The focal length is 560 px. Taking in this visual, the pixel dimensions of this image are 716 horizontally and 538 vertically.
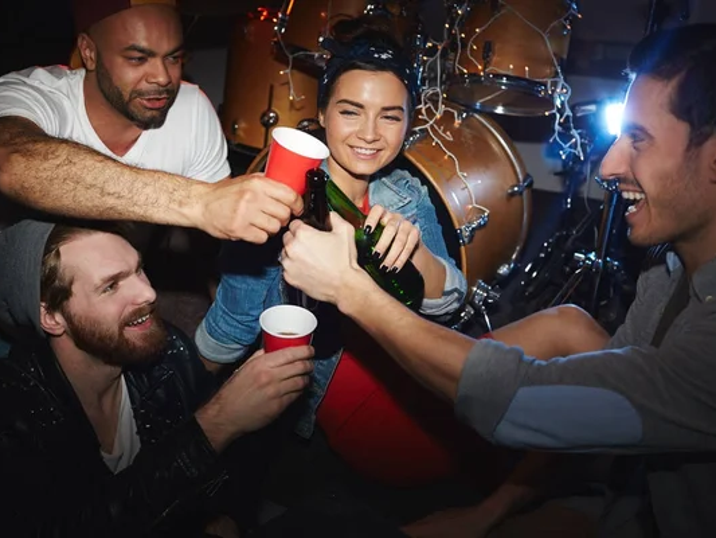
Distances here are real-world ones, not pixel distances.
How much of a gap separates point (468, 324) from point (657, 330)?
2360 mm

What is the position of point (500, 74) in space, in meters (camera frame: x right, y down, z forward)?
(0.95, -1.30, 3.76)

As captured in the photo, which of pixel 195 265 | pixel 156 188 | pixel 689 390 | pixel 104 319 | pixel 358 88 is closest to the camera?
pixel 689 390

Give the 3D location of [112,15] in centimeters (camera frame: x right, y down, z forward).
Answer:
(-132, -136, 297)

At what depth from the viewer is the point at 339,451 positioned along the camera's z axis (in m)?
3.03

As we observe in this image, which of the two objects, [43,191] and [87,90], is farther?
[87,90]

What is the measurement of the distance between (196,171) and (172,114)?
352mm

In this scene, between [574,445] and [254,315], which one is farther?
[254,315]

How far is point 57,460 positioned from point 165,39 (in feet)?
7.37

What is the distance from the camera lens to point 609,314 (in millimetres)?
4702

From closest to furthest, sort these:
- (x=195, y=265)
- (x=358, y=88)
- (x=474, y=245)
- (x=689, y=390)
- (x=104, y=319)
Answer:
1. (x=689, y=390)
2. (x=104, y=319)
3. (x=358, y=88)
4. (x=474, y=245)
5. (x=195, y=265)

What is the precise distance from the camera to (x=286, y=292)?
269 cm

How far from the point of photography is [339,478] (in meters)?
3.28

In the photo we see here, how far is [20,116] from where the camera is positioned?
2.37 meters

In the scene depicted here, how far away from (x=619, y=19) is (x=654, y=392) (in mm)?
4986

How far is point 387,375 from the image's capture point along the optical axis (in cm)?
272

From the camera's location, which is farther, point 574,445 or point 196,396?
point 196,396

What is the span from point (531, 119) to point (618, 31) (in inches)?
47.4

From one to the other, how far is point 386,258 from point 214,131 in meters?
1.84

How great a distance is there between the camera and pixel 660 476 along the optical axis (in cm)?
193

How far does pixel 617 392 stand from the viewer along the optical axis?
1.58 m

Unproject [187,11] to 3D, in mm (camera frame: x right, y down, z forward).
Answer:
(-1350, -2034, 4379)

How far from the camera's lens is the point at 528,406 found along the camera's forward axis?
1.61 metres
